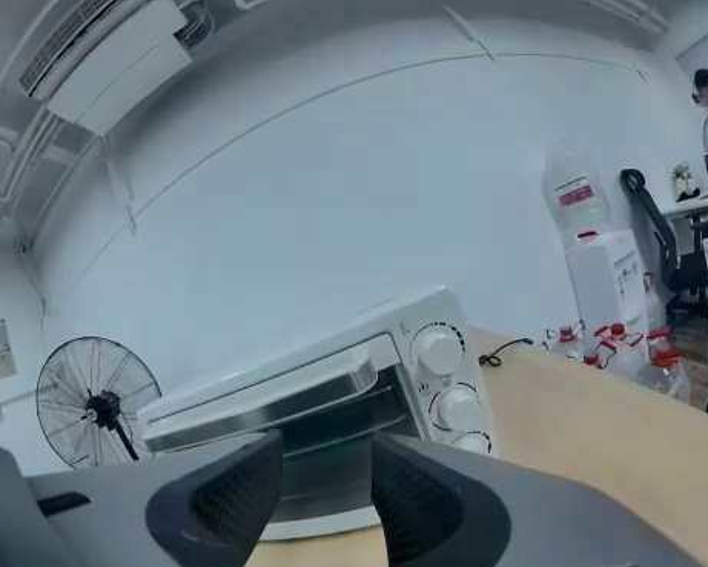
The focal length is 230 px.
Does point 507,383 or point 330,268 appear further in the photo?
point 330,268

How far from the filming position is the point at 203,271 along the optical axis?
112.8cm

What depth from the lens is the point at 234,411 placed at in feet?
0.581

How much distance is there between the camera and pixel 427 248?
1106 mm

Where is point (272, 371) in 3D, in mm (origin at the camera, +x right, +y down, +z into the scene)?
(-79, 85, 207)

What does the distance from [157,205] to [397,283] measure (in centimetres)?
153.8

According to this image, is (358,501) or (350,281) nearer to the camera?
(358,501)

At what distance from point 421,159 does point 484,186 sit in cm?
34.7

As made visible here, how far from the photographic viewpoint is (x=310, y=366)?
0.208 meters

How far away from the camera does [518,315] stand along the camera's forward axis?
1.088 m

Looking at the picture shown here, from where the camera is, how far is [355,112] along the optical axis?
1.161 metres

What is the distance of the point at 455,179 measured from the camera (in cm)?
112.2

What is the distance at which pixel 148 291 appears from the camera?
1134mm

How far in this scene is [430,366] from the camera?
0.199 m

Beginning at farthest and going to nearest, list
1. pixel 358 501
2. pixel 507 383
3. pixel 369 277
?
pixel 369 277 > pixel 507 383 > pixel 358 501

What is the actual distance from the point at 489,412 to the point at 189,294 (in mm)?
1412

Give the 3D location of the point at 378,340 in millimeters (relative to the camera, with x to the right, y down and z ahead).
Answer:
(23, 52, 210)

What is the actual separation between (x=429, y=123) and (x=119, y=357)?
2.093m

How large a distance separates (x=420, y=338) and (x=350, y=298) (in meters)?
0.893

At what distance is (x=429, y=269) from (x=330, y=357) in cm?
97.8

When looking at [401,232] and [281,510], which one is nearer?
[281,510]

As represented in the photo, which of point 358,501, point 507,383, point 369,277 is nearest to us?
point 358,501

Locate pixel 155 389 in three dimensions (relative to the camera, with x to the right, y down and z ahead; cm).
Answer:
(-104.1, 53.7, 87.8)
